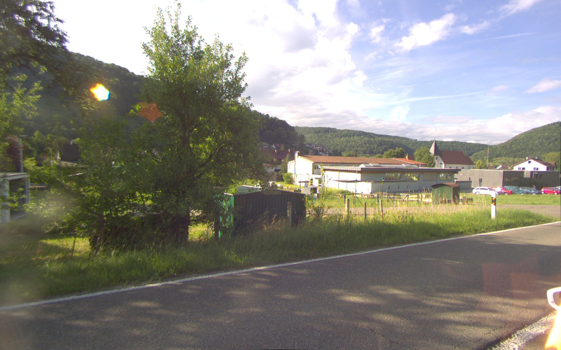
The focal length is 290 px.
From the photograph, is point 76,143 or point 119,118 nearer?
point 76,143

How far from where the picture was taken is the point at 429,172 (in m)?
67.8

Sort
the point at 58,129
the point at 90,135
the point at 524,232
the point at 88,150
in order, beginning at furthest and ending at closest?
the point at 524,232 → the point at 88,150 → the point at 90,135 → the point at 58,129

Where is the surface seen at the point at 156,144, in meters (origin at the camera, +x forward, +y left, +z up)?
(5.90, 2.58, 0.64)

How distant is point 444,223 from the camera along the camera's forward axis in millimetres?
8385

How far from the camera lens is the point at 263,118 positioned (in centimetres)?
716

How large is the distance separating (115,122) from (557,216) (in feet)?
53.0

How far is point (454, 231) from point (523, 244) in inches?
65.1

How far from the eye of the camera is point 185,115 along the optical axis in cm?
655

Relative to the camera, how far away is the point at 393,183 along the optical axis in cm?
5931

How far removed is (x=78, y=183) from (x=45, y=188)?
0.76 meters

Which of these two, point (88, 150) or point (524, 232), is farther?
point (524, 232)

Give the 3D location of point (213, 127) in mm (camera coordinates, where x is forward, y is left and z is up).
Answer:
(6990, 1672, 1174)

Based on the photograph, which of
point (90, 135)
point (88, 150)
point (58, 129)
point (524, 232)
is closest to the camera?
point (58, 129)

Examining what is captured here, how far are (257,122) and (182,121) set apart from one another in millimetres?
1799

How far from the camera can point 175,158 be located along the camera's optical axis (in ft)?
19.4

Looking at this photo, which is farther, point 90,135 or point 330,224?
point 330,224

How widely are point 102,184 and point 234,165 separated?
2.70 meters

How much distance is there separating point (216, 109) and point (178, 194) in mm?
1959

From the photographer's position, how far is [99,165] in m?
6.34

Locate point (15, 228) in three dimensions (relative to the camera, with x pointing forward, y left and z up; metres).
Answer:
(11.73, 10.87, -2.01)

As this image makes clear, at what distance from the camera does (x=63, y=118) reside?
219 inches

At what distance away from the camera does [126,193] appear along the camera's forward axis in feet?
20.6
